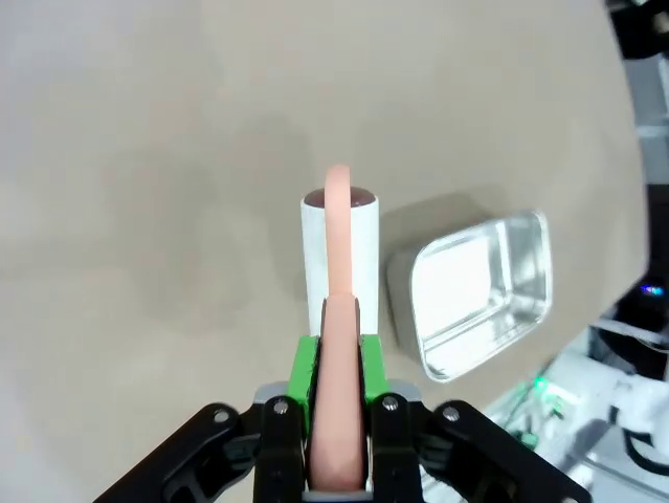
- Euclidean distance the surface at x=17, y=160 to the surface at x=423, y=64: 38.1 centimeters
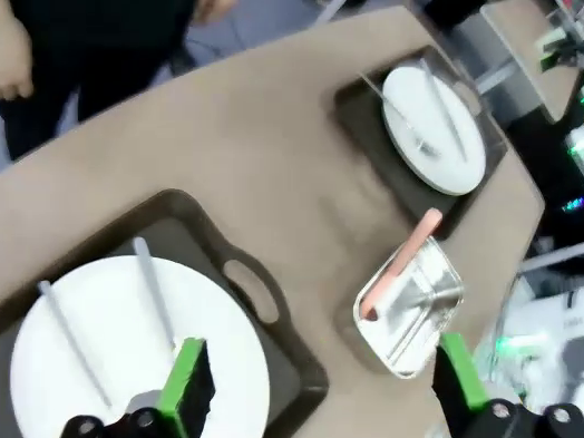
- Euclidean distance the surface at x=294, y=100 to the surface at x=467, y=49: 276.7 centimeters
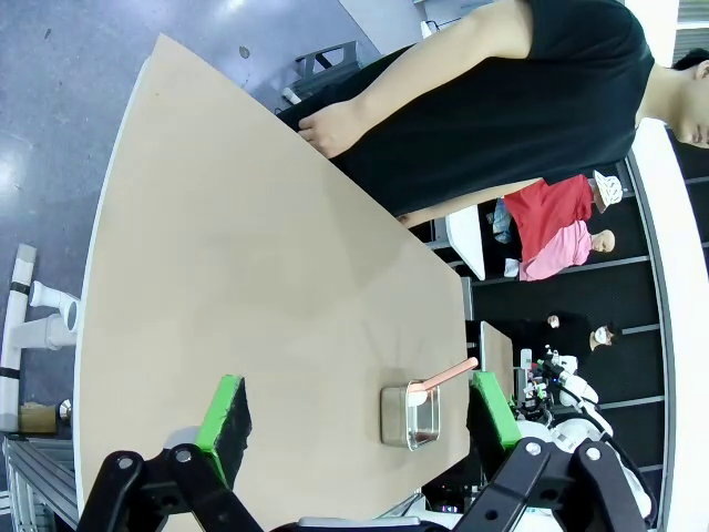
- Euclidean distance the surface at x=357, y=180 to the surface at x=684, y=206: 405.1 centimeters
